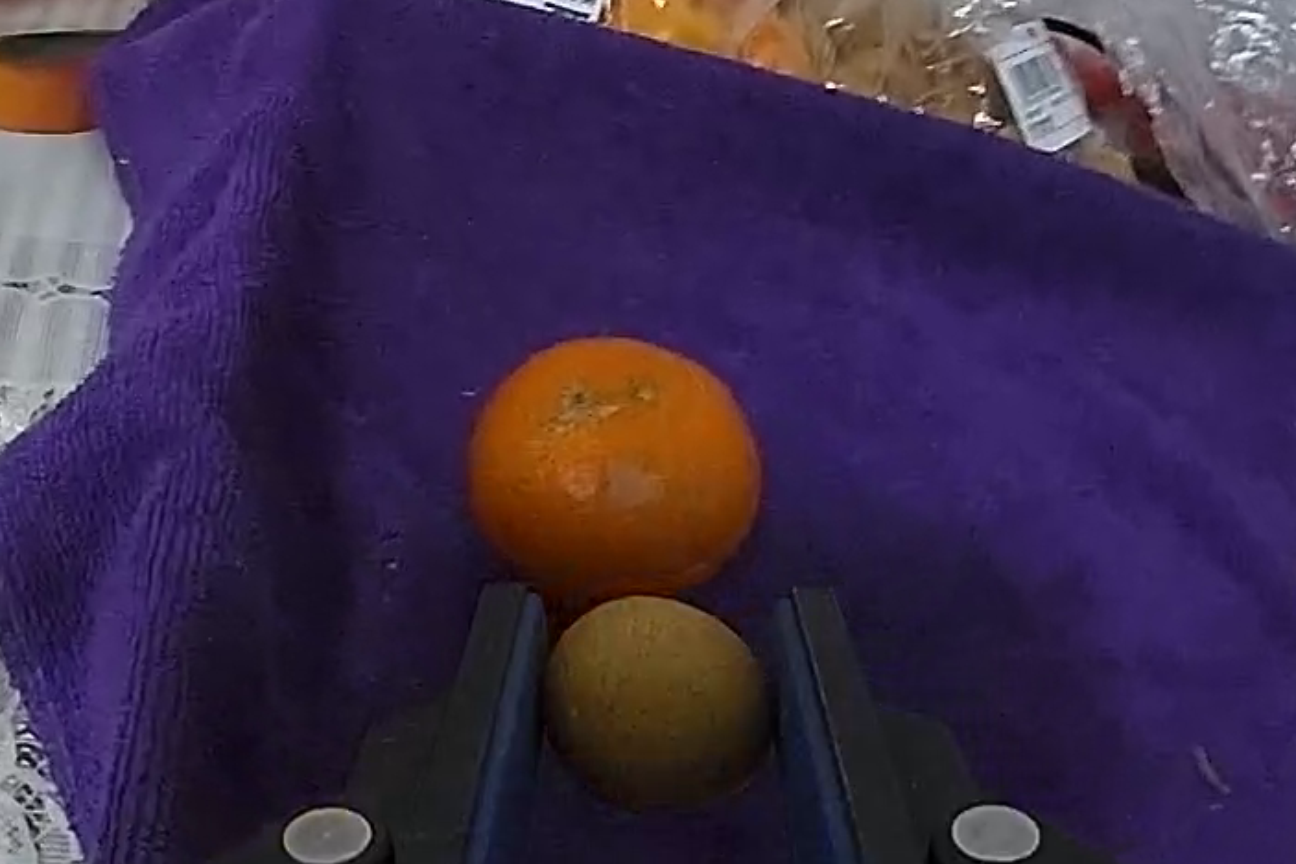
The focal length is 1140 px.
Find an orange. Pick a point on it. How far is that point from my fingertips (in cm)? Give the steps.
Where the fingertips would meet: pixel (652, 625), depth ≈ 13.1 cm
Orange: pixel (616, 470), depth ≈ 15.1 cm
Forward = object depth - fingertip depth = 15.1 - 13.1 = 2.0 cm
Right of the fingertips ≈ -0.5 cm
Down from the fingertips ≈ -1.6 cm
Total distance = √(forward² + right² + down²) = √(2.0² + (-0.5)² + (-1.6)²) = 2.6 cm
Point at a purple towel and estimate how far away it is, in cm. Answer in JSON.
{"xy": [1066, 430], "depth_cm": 24.2}
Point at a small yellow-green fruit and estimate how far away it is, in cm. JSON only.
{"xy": [657, 704], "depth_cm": 10.9}
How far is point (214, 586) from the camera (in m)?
0.115
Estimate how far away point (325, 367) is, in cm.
17.0
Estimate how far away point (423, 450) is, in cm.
17.7
